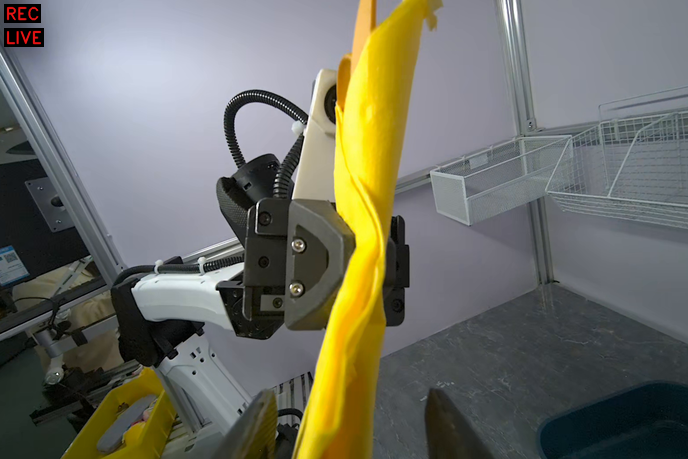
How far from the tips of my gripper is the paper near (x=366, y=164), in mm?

71 mm

